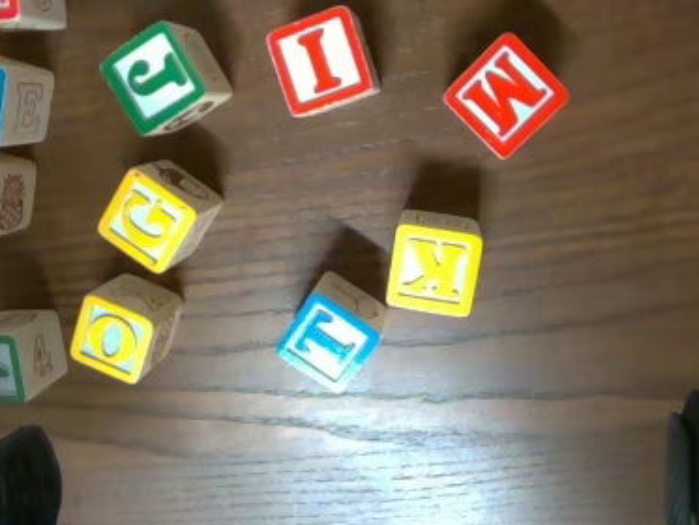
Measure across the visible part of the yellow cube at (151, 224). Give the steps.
Physical size: about 3.8 cm
Opposite edges: (130, 256), (186, 174)
Apparent size = sqrt((186 - 130)^2 + (256 - 174)^2) = 99 px
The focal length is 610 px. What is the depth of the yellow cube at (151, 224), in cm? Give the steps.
Depth = focal length * physical size / apparent size = 610 * 3.8 / 99 = 23.4 cm
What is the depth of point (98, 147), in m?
0.253
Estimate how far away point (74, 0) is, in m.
0.241
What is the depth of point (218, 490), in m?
0.282
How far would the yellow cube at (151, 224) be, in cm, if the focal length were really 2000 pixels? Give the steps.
Depth = focal length * physical size / apparent size = 2000 * 3.8 / 99 = 76.8 cm
